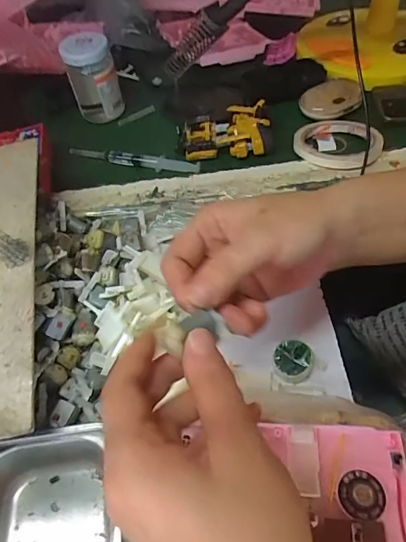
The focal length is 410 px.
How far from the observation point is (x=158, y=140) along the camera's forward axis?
0.54m

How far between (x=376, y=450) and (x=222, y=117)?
43.9cm

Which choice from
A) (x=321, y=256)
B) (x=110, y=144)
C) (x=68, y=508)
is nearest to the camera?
(x=321, y=256)

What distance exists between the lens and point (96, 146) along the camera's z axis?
0.58 metres

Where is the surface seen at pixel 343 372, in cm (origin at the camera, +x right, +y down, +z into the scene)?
(11.8, 8.5, 33.8)

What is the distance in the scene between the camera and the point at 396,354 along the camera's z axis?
867 mm

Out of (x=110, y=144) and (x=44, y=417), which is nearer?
(x=44, y=417)

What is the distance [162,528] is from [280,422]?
15.2 centimetres

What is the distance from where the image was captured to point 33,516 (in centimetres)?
29.6

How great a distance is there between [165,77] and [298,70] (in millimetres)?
211

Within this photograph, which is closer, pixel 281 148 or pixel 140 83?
pixel 281 148

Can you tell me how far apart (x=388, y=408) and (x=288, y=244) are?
90.8cm

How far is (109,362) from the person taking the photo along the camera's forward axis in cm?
33.8

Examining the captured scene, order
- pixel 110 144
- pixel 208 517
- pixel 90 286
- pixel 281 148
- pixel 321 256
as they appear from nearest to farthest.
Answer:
pixel 208 517 < pixel 321 256 < pixel 90 286 < pixel 281 148 < pixel 110 144

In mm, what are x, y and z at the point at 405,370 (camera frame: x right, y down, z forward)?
(422, 206, 845)

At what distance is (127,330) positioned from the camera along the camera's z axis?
0.34 m

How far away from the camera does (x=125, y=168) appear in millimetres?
504

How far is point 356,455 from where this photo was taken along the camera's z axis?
268 mm

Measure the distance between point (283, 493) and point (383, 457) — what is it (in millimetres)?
144

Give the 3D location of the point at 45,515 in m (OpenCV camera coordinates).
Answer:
(-0.115, 0.179, 0.297)

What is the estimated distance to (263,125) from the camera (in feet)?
1.57

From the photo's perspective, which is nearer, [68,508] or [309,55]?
[68,508]

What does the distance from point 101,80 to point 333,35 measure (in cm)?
34.4
